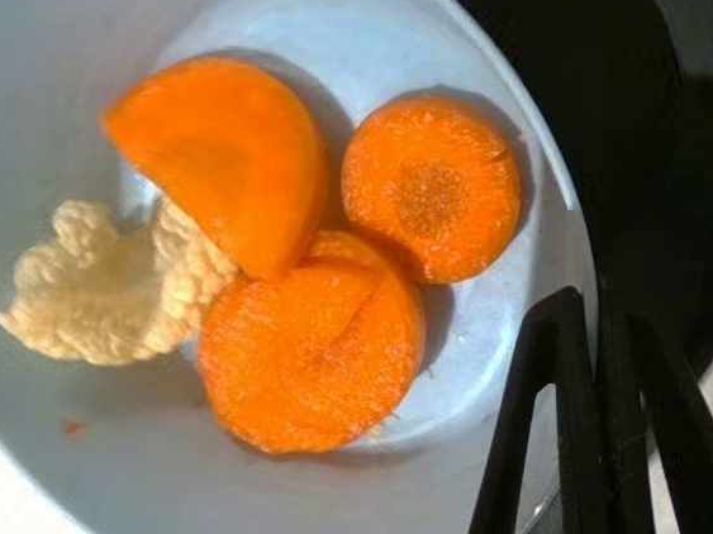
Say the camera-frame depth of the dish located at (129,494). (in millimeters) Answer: Approximately 168mm
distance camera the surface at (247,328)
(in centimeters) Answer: Approximately 16.2cm
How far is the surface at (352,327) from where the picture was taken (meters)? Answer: Approximately 0.157m
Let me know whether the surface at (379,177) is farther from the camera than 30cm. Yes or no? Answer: No
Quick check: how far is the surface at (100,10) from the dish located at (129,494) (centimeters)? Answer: Approximately 8.9cm
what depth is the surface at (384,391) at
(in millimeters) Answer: Approximately 158mm
